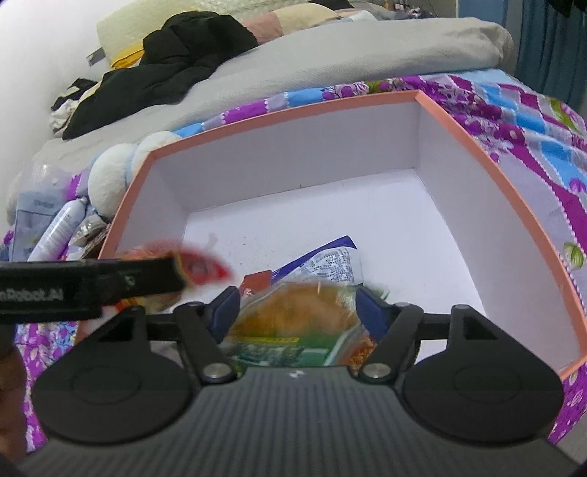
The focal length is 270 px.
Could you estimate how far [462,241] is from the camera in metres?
0.244

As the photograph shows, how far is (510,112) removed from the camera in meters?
0.340

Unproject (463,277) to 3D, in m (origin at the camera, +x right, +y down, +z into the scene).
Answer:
(0.167, 0.051, 0.233)

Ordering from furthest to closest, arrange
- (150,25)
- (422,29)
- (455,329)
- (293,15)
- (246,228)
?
(150,25), (293,15), (422,29), (246,228), (455,329)

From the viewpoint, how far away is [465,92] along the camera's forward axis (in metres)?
0.389

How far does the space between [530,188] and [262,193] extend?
0.380 metres

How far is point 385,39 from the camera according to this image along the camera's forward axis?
1.802ft

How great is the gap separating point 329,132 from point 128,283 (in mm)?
261

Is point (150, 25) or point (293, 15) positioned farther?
point (150, 25)

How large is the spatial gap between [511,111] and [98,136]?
3.095 ft

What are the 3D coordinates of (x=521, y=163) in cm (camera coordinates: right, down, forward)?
(33.9, -9.7, 30.0)

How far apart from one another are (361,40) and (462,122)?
1.246 ft

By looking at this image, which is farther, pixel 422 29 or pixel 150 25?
pixel 150 25

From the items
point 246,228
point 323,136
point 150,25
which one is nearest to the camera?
point 323,136

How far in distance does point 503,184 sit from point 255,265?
0.256 m

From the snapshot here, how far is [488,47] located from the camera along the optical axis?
0.527 metres

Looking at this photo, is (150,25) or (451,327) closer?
(451,327)

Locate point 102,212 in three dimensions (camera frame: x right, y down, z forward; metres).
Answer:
(-0.323, -0.025, 0.366)

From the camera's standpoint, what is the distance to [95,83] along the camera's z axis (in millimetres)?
1352

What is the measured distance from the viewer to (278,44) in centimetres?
67.0

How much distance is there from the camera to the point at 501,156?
0.317 metres

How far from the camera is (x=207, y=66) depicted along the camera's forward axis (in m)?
0.654

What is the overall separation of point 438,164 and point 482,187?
0.083 m
